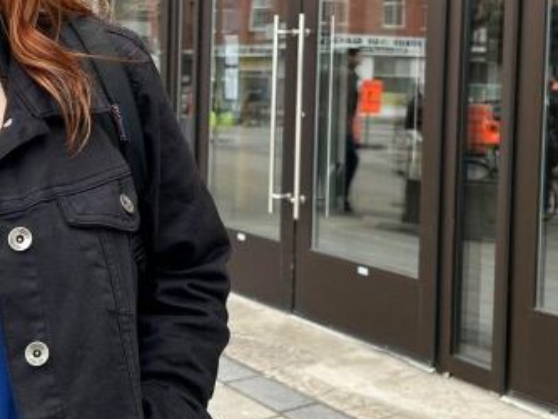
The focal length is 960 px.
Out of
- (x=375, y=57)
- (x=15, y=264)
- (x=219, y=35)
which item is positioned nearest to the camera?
(x=15, y=264)

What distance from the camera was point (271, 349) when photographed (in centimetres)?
508

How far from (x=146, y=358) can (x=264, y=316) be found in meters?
4.30

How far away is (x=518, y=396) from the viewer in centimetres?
440

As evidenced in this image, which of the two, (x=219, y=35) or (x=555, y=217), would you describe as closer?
(x=555, y=217)

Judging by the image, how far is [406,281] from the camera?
193 inches

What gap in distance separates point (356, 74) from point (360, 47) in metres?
0.15

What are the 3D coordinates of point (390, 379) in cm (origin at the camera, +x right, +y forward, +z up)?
(51, 467, -79)

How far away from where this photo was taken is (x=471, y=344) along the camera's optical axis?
185 inches

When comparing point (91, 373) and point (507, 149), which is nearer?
point (91, 373)

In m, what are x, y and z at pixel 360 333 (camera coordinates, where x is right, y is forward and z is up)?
(0.42, 5.23, -0.65)

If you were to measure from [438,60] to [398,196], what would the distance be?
2.65 ft

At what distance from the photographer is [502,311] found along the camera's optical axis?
14.4ft

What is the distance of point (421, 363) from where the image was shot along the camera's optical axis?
485cm

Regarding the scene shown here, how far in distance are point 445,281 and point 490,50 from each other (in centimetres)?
110

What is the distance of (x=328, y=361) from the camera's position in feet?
16.1

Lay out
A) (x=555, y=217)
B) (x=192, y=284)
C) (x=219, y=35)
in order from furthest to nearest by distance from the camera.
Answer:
(x=219, y=35) > (x=555, y=217) > (x=192, y=284)

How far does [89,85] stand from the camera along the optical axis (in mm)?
1342

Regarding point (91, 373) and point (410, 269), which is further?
point (410, 269)

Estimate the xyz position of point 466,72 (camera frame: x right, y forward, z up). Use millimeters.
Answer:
(858, 4529, 634)

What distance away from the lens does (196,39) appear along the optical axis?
6393mm

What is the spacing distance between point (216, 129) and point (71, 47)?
5030mm

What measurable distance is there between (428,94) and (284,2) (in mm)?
1345
